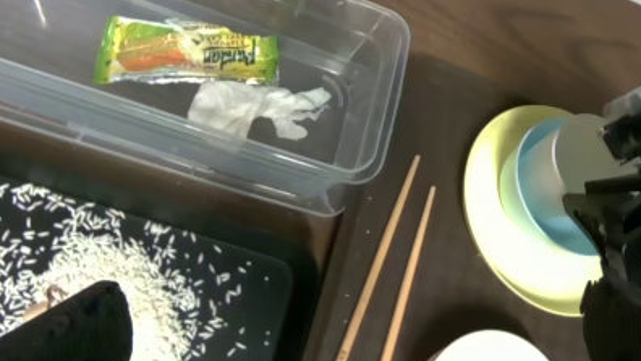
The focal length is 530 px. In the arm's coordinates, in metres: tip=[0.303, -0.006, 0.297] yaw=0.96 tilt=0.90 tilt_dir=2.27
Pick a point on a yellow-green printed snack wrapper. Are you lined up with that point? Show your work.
Yellow-green printed snack wrapper: pixel (185, 52)
Going straight down, the gripper lands at: (212, 334)
Gap right in the image ≈ -0.045 m
Gap up in the image ≈ 0.204 m
Image right, in the arm's axes = (cos(yaw), sin(yaw)) = (cos(0.96), sin(0.96)) = (0.574, 0.819)
Image up, in the arm's axes = (-sin(yaw), cos(yaw)) = (-0.819, 0.574)
Move = gap right * image right + gap up * image up = -0.045 * (0.574, 0.819) + 0.204 * (-0.819, 0.574) = (-0.193, 0.080) m
New position = tip + move = (0.303, -0.006) + (-0.193, 0.080) = (0.110, 0.074) m
Distance to move = sqrt((-0.193)^2 + 0.080^2) = 0.209 m
Lined up (within 0.02 m)? 0.209 >= 0.02, so no
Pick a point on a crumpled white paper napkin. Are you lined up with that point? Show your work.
Crumpled white paper napkin: pixel (256, 109)
Going straight down, the gripper lands at: (212, 334)
Gap right in the image ≈ 0.013 m
Gap up in the image ≈ 0.158 m
Image right, in the arm's axes = (cos(yaw), sin(yaw)) = (cos(0.96), sin(0.96)) = (0.574, 0.819)
Image up, in the arm's axes = (-sin(yaw), cos(yaw)) = (-0.819, 0.574)
Move = gap right * image right + gap up * image up = 0.013 * (0.574, 0.819) + 0.158 * (-0.819, 0.574) = (-0.122, 0.101) m
New position = tip + move = (0.303, -0.006) + (-0.122, 0.101) = (0.181, 0.095) m
Distance to move = sqrt((-0.122)^2 + 0.101^2) = 0.158 m
Lined up (within 0.02 m)? 0.158 >= 0.02, so no
